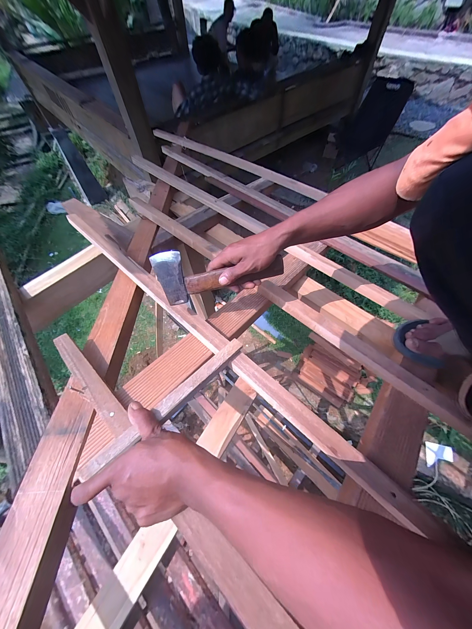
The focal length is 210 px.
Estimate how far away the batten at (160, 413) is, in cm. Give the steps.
Edge pixels: (79, 481), (241, 345)
Physical size: about 33.3 cm
Size in the image = sqrt((241 - 79)^2 + (481 - 345)^2) = 212 px
Depth = focal length * physical size / size in the image = 210 * 33.3 / 212 = 33.0 cm
